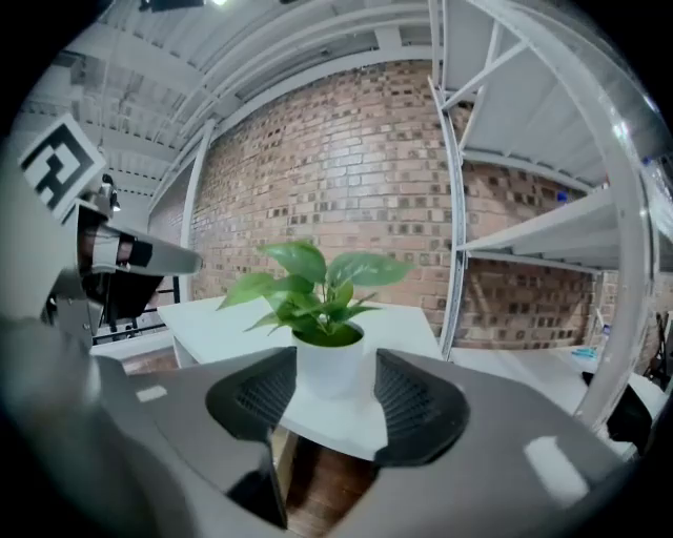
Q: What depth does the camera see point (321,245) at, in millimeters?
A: About 792 mm
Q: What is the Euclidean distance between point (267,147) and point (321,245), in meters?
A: About 0.900 m
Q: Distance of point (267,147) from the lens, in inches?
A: About 37.1 in
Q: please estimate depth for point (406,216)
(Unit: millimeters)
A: About 635 mm
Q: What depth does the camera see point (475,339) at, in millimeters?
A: About 525 mm
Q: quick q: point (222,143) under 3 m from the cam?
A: Yes
